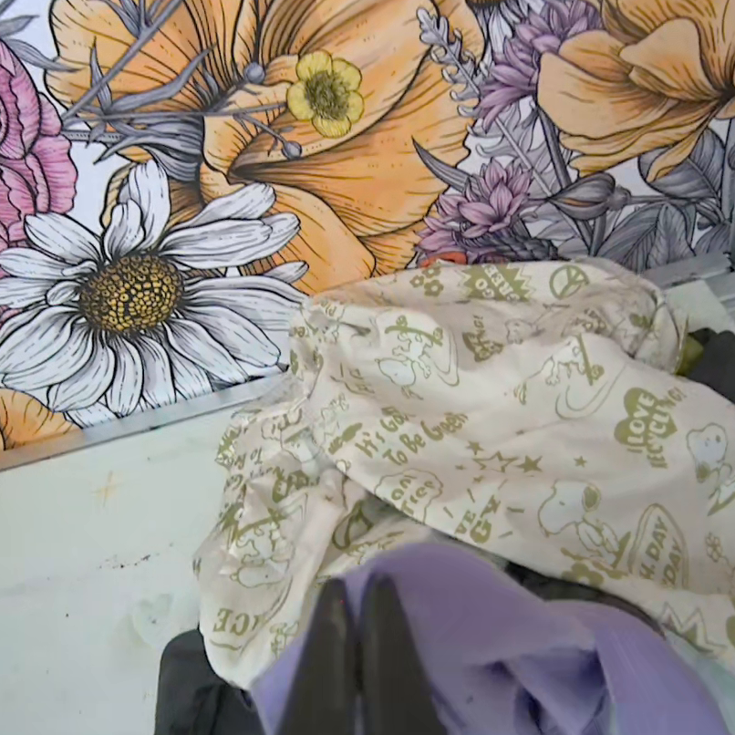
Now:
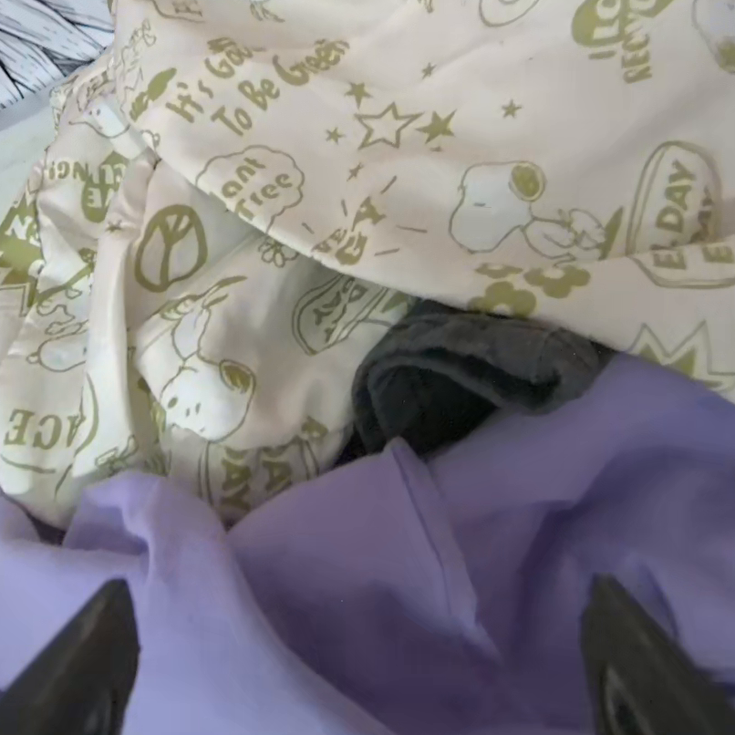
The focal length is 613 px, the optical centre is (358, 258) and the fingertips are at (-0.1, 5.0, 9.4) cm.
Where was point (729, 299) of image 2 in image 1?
[708, 600]
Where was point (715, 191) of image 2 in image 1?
[681, 544]
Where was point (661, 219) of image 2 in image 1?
[649, 549]
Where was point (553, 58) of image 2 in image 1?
[604, 443]
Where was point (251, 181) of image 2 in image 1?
[409, 487]
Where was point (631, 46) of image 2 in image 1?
[652, 450]
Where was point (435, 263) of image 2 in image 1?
[533, 541]
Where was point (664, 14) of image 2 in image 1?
[670, 438]
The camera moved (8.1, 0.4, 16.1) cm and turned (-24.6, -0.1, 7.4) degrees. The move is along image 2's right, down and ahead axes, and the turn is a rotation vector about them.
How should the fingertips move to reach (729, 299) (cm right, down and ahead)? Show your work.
Match in image 1: (708, 600)
Lens distortion: small, but non-square pixels can throw off triangulation
Depth: about 16.1 cm
Right of the camera = (x - centre x) * depth / focal length = (729 - 358) * 16.1 / 613 = 9.7 cm
Down from the camera = (y - centre y) * depth / focal length = (299 - 258) * 16.1 / 613 = 1.1 cm
From the fingertips = (right, down, depth) - fingertips = (9.7, 1.1, 16.1) - (-0.1, 5.0, 9.4) = (9.8, -3.9, 6.7) cm
Between the fingers? no
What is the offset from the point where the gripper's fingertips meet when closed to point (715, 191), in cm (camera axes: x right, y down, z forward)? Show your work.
Match in image 1: (681, 544)
Lens distortion: small, but non-square pixels can throw off triangulation
Depth: about 20.4 cm
Right of the camera = (x - centre x) * depth / focal length = (715 - 358) * 20.4 / 613 = 11.9 cm
Down from the camera = (y - centre y) * depth / focal length = (191 - 258) * 20.4 / 613 = -2.2 cm
From the fingertips = (right, down, depth) - fingertips = (11.9, -2.2, 20.4) - (-0.1, 5.0, 9.4) = (12.0, -7.2, 11.0) cm
Between the fingers? no
